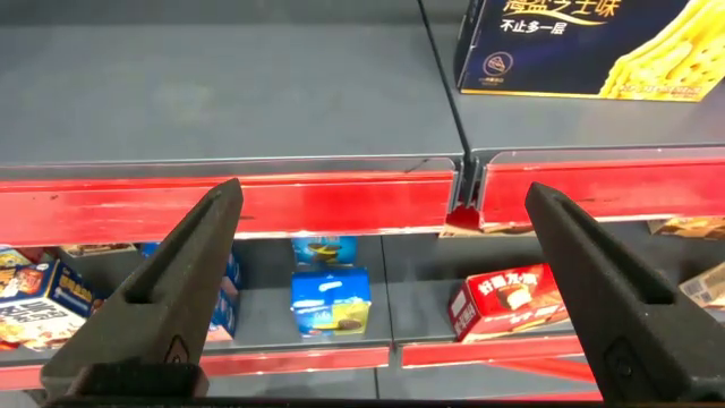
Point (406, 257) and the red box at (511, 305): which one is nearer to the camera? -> The red box at (511, 305) sits closer.
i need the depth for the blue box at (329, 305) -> I'd say 43.8 cm.
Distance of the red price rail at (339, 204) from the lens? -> The depth is 21.1 cm.
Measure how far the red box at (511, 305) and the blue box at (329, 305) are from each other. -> About 22.4 cm, straight-line.
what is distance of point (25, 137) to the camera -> 20.9 cm from the camera.
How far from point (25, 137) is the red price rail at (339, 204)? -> Close to 18.3 cm.
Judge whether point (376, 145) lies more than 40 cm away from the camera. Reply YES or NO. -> NO
